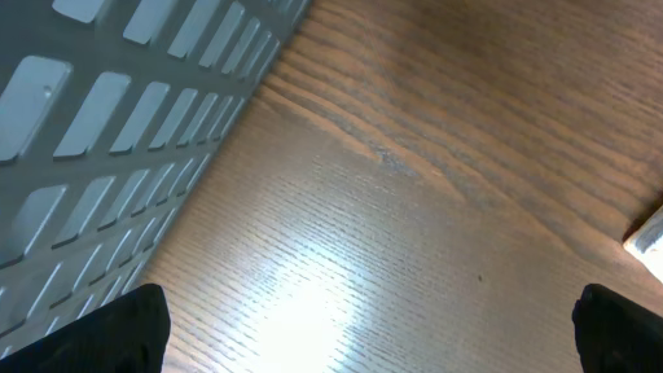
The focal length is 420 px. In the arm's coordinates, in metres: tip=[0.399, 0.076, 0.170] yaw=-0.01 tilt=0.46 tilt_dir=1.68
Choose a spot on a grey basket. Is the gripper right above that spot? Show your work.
Grey basket: pixel (123, 23)
Going straight down, the gripper lands at: (381, 213)
Error right in the picture ~ -0.060 m
Error up in the picture ~ 0.067 m
Picture right, in the arm's axes = (cos(yaw), sin(yaw)) = (cos(-0.01), sin(-0.01)) = (1.000, -0.010)
Picture up, in the arm's axes = (-sin(yaw), cos(yaw)) = (0.010, 1.000)
Move = error right * picture right + error up * picture up = -0.060 * (1.000, -0.010) + 0.067 * (0.010, 1.000) = (-0.059, 0.068) m
Target = tip + move = (0.399, 0.076) + (-0.059, 0.068) = (0.340, 0.144) m
Length of the move = sqrt((-0.059)**2 + 0.068**2) = 0.090 m
Lined up (within 0.02 m)? 0.090 >= 0.02, so no
